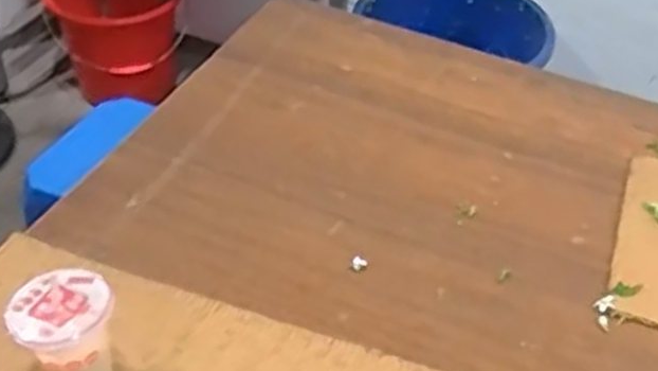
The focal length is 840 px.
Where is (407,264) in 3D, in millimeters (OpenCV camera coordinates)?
(91, 91, 964)

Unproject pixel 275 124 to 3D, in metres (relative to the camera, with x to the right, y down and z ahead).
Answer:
(-0.073, -0.085, 1.183)

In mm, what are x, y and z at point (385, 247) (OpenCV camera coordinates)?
(67, 73, 986)

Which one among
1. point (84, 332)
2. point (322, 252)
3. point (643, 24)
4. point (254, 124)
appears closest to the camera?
point (84, 332)

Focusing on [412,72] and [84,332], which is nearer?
[84,332]

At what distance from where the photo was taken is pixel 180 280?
0.96m

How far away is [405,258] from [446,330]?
4.08 inches

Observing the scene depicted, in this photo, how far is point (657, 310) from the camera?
912 mm

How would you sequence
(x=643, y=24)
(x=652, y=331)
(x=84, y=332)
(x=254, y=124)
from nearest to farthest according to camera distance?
(x=84, y=332) → (x=652, y=331) → (x=254, y=124) → (x=643, y=24)

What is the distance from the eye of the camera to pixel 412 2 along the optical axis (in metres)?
2.06

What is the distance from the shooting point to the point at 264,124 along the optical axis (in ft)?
3.87

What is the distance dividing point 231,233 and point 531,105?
0.48 m

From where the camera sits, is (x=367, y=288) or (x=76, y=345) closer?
(x=76, y=345)

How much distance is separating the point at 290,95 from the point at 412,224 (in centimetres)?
32.9

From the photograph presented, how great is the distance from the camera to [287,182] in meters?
1.08

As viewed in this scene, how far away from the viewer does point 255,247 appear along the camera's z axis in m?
1.00

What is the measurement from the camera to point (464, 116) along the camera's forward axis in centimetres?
118.4

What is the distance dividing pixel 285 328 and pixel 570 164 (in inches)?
18.15

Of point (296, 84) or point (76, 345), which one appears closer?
point (76, 345)

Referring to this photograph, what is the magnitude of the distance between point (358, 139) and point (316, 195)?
13.9 cm

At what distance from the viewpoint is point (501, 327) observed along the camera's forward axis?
90.4cm

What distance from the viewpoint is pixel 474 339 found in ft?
2.95

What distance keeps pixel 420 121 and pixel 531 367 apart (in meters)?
0.44
